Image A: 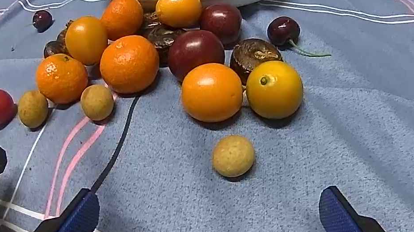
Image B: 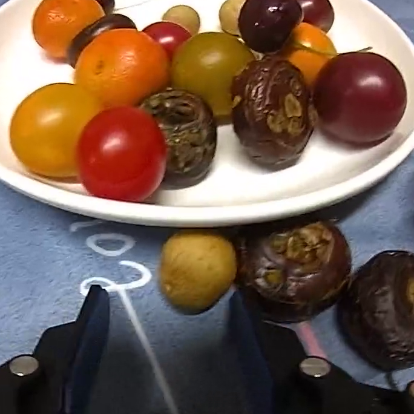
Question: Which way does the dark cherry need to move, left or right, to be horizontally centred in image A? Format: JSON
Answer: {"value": "left"}

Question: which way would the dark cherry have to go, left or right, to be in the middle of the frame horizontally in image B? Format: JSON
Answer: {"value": "left"}

